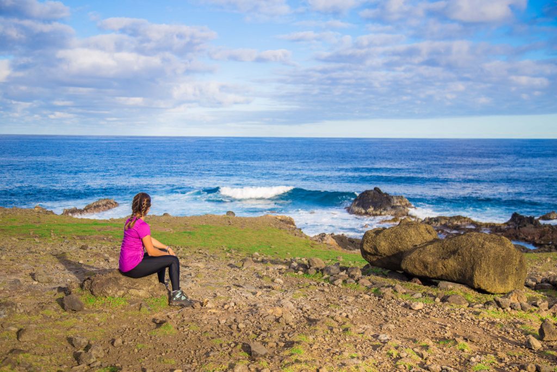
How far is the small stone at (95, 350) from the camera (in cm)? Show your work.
Endpoints: (87, 351), (103, 351)
Physical size ≈ 24.6 cm
Size in pixels = 103 - 87 = 16 px
Focal length ≈ 420 px
Distance = focal length * physical size / size in pixels = 420 * 24.6 / 16 = 645.8 cm
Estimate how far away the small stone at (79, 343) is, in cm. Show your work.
Endpoints: (68, 338), (88, 344)
Physical size ≈ 33.3 cm
Size in pixels = sqrt((88 - 68)^2 + (344 - 338)^2) = 21 px
Distance = focal length * physical size / size in pixels = 420 * 33.3 / 21 = 666.0 cm
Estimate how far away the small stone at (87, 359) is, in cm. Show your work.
Endpoints: (77, 358), (96, 358)
Physical size ≈ 27.5 cm
Size in pixels = 96 - 77 = 19 px
Distance = focal length * physical size / size in pixels = 420 * 27.5 / 19 = 607.9 cm
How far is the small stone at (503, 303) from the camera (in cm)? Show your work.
Endpoints: (493, 300), (510, 304)
Physical size ≈ 39.6 cm
Size in pixels = sqrt((510 - 493)^2 + (304 - 300)^2) = 17 px
Distance = focal length * physical size / size in pixels = 420 * 39.6 / 17 = 978.4 cm
